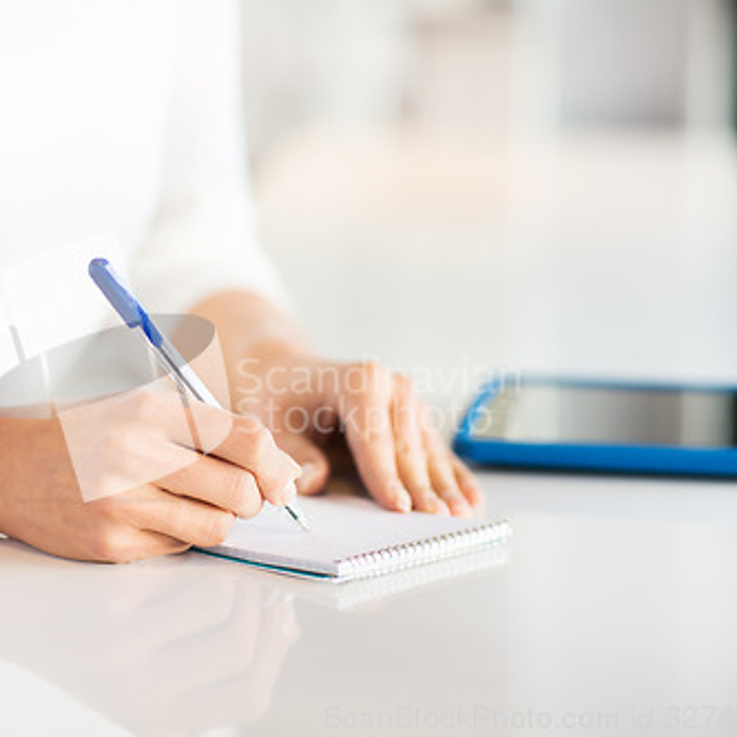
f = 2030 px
The overall length of the white notepad @ <355, 538> works out to 13.1 cm.
Relative to the camera, the white notepad @ <355, 538> sits at a depth of 87.2 cm.
